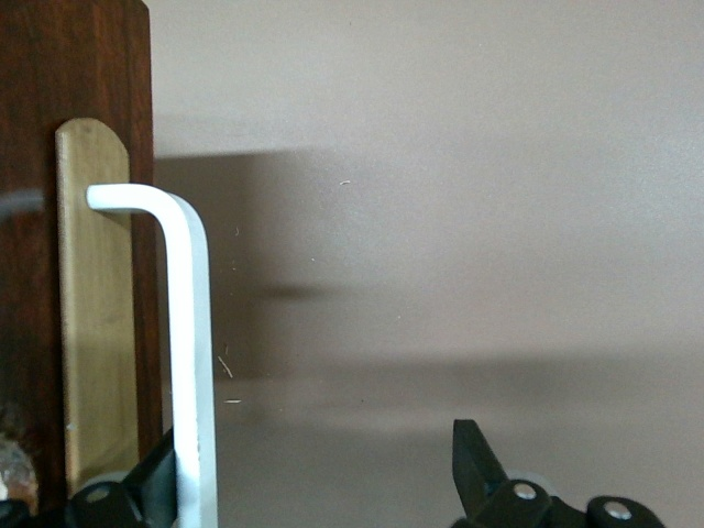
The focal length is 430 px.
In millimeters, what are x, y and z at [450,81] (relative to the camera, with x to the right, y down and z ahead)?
(63, -124, 281)

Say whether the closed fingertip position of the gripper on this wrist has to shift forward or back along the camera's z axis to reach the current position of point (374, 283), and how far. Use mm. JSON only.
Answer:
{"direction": "forward", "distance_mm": 122}

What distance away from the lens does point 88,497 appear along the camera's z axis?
103 mm

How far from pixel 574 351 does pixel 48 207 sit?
0.947 feet

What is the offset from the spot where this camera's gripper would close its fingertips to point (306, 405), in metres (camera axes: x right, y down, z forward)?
(-0.023, 0.031, 0.126)

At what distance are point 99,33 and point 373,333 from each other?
21.3cm

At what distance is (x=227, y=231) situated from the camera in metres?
0.292

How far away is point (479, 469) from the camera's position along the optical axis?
116 millimetres

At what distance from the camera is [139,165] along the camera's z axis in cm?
16.3

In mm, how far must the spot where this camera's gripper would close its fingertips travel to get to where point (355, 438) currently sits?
136

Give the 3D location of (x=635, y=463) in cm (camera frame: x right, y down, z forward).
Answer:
(18.2, 12.7, 27.5)

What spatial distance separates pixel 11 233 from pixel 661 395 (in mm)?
345

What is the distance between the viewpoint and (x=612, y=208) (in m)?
0.274

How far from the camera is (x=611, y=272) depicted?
0.275 meters

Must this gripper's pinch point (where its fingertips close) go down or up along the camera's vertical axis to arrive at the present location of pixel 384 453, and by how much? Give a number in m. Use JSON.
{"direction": "down", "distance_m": 0.063}

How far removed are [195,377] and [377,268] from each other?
0.576 ft

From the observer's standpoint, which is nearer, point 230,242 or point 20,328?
point 20,328

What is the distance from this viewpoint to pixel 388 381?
0.941 ft

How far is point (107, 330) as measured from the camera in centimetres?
13.9

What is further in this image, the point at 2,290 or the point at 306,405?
the point at 306,405

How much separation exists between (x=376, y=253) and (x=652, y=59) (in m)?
0.216

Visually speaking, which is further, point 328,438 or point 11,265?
point 328,438

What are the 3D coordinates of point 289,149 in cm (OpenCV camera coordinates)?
(-4.4, -8.1, 28.9)

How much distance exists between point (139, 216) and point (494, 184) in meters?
0.213

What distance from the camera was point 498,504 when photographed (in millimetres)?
100
